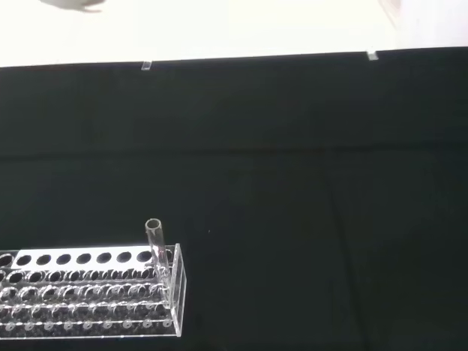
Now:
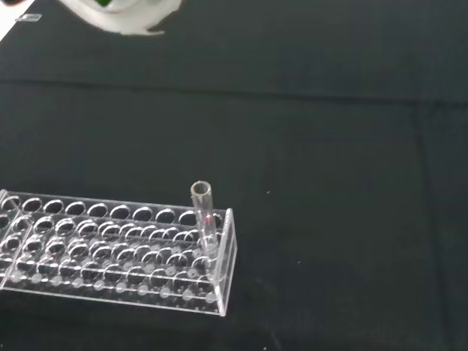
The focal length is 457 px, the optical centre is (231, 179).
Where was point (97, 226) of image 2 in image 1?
[63, 271]
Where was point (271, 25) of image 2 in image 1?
[200, 95]
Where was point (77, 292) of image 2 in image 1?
[49, 333]
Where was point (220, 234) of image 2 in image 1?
[171, 267]
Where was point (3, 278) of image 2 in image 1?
out of view
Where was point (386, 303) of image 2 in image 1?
[310, 308]
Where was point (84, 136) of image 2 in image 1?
[42, 200]
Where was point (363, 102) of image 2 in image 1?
[280, 152]
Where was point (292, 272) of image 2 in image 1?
[234, 293]
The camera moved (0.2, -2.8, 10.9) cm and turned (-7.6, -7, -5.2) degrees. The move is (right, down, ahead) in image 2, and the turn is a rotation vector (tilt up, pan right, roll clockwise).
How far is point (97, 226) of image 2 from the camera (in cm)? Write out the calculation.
In image 1: (63, 271)
Lens distortion: small
Without the rotation = (63, 271) rotated by (7.6, 7, 5.2) degrees = (121, 195)
Parallax in y = 195 - 226 = -31 px
Pixels from centre = 195 - 179 = 16 px
Depth = (focal length · move down - pixels from centre · move ahead) / parallax = (457 · (-2.8) - 16 · 10.9) / (-31) = (-1279.6 - 174.4) / (-31) = -1454 / (-31) = 46.9 cm
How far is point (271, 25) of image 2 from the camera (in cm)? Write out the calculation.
In image 1: (200, 95)
Lens distortion: small
Without the rotation = (200, 95) rotated by (7.6, 7, 5.2) degrees = (267, 30)
Parallax in y = 30 - 25 = 5 px, too small to triangulate
Estimated depth ≈ 78.6 cm
